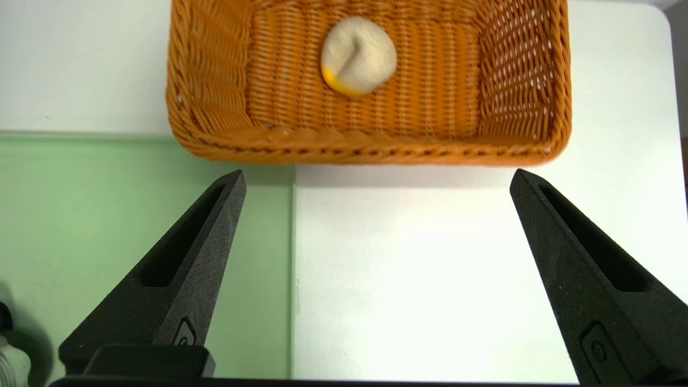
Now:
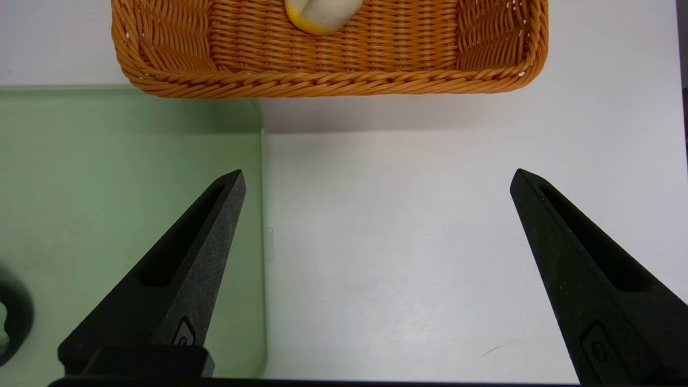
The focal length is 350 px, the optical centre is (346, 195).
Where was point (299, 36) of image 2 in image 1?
[331, 95]
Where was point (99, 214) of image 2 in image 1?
[126, 260]
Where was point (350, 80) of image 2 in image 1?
[390, 151]
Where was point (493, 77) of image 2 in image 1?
[522, 153]
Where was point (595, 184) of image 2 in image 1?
hidden
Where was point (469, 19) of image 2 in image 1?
[492, 88]
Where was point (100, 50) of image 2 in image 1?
[137, 99]
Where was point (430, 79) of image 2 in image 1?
[465, 152]
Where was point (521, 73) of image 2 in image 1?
[547, 149]
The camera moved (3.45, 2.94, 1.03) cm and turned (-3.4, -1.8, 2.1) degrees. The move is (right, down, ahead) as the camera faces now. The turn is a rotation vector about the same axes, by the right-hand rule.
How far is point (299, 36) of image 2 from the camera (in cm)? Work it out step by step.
Same point in image 1: (331, 95)
Lens distortion: small
With the camera's turn undone = (331, 95) rotated by (3.4, 1.8, -2.1) degrees = (338, 73)
Parallax in x = 338 - 299 = 39 px
Pixels from centre = 338 - 346 = -8 px
Depth = (focal length * move right - pixels from centre * move ahead) / parallax = (350 * 3.45 - (-8) * 1.03) / 39 = (1207.5 - (-8.24)) / 39 = 1215.74 / 39 = 31.2 cm
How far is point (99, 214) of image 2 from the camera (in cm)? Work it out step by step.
Same point in image 1: (126, 260)
Lens distortion: small
With the camera's turn undone = (126, 260) rotated by (3.4, 1.8, -2.1) degrees = (145, 245)
Parallax in x = 145 - 99 = 46 px
Pixels from centre = 145 - 346 = -201 px
Depth = (focal length * move right - pixels from centre * move ahead) / parallax = (350 * 3.45 - (-201) * 1.03) / 46 = (1207.5 - (-207.03)) / 46 = 1414.53 / 46 = 30.8 cm
